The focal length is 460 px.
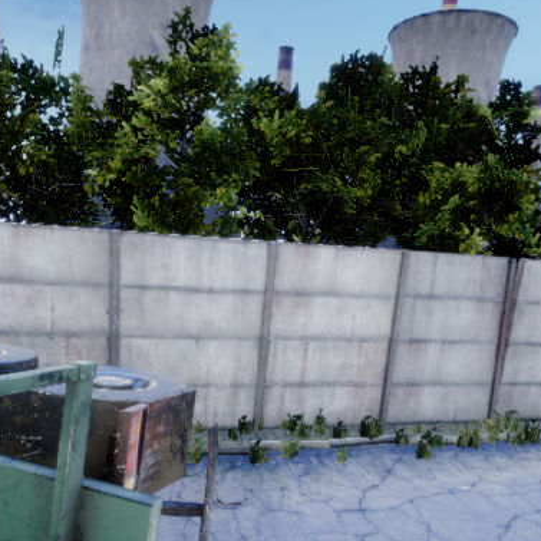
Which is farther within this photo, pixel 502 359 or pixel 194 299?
pixel 502 359

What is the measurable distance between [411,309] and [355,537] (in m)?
4.97

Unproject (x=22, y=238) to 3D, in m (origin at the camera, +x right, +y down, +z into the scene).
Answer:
(-4.06, -0.48, 7.53)

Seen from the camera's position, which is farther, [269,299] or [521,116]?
[521,116]

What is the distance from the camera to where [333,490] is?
23.2ft

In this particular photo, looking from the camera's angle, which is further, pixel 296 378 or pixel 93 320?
pixel 296 378

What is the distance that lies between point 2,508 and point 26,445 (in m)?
0.40

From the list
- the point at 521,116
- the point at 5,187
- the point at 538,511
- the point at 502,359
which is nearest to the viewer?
the point at 538,511

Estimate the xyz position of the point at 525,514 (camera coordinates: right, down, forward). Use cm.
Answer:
(397, 381, 686)

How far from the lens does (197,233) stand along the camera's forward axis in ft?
31.9

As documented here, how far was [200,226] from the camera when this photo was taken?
842 cm

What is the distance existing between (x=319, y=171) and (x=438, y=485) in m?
8.17

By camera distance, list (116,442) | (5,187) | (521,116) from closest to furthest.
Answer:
1. (116,442)
2. (5,187)
3. (521,116)

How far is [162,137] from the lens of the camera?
9560mm

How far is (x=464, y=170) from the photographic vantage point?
39.2ft

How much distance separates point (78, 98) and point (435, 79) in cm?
1076

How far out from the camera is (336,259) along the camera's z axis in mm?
8917

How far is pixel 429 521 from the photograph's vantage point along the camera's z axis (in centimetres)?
648

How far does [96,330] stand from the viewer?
7988 millimetres

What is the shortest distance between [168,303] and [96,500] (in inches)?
230

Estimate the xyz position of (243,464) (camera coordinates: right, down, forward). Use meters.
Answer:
(-0.47, 3.36, 7.61)

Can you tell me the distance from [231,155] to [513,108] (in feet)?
23.5

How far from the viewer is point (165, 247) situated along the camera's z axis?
8.04 m
